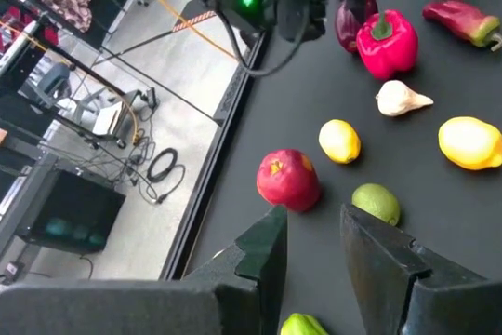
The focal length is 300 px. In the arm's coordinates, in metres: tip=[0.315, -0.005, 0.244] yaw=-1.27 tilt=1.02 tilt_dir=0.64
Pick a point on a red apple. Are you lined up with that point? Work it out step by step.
Red apple: pixel (288, 181)
Spot straight below the gripper: (420, 314)
Gap right in the image ≈ -0.105 m
Gap up in the image ≈ 0.144 m
Image right, in the arm's axes = (cos(yaw), sin(yaw)) = (cos(-1.27), sin(-1.27)) = (0.296, -0.955)
Image up, in the arm's axes = (-sin(yaw), cos(yaw)) = (0.955, 0.296)
Move = gap right * image right + gap up * image up = -0.105 * (0.296, -0.955) + 0.144 * (0.955, 0.296) = (0.106, 0.143) m
New position = tip + move = (0.315, -0.005) + (0.106, 0.143) = (0.421, 0.138) m
Length of the move = sqrt(0.106^2 + 0.143^2) = 0.178 m
Lined up (within 0.02 m)? 0.178 >= 0.02, so no
